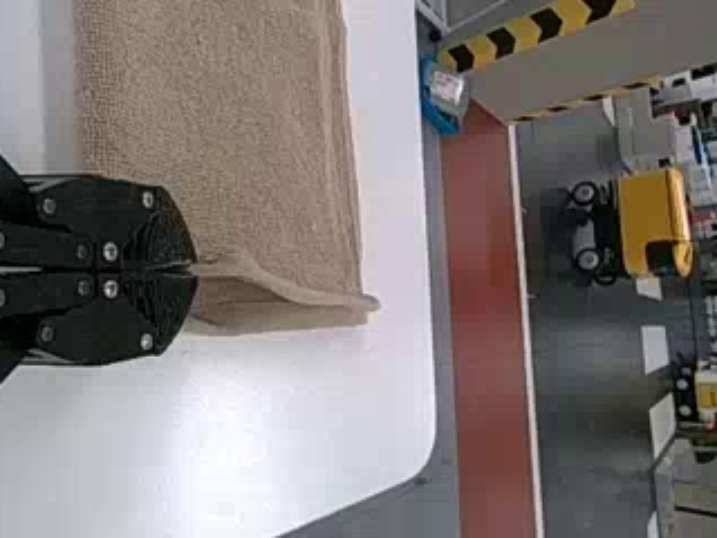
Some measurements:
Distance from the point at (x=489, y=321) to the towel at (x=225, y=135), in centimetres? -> A straight line from the towel at (x=225, y=135) to the point at (x=489, y=321) would be 230.5cm long.
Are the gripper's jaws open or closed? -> Closed, pinching the cloth
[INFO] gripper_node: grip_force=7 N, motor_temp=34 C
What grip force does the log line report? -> 7 N
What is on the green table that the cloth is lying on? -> The table is white, not green; the cloth is on it.
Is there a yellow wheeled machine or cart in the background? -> Yes, a yellow one with black wheels is in the background.
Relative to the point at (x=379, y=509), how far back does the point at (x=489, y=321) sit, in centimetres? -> The extra depth of the point at (x=489, y=321) over the point at (x=379, y=509) is 84.9cm.
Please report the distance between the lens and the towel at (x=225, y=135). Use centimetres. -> The towel at (x=225, y=135) appears at a camera distance of 25.5cm.
